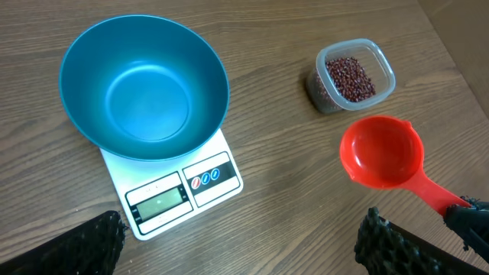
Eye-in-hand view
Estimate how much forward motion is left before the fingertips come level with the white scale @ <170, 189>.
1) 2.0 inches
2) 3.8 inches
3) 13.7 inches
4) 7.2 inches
4)
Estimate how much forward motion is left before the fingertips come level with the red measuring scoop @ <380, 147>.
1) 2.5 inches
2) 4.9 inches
2)
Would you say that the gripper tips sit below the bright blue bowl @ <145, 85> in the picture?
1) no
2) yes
2)
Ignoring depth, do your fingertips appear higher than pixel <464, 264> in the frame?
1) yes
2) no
1)
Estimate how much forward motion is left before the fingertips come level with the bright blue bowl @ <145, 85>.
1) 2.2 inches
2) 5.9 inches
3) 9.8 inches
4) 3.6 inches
3)
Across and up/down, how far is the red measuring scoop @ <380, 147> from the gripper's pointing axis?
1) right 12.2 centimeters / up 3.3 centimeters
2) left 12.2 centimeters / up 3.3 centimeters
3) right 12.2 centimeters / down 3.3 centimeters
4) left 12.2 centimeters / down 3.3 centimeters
3)
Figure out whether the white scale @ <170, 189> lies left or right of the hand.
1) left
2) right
1)
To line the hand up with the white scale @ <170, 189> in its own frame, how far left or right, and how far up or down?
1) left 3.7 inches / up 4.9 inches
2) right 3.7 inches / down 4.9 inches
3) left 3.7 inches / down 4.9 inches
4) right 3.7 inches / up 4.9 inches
3)
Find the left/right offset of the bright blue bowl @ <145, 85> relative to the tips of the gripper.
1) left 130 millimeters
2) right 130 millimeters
1)
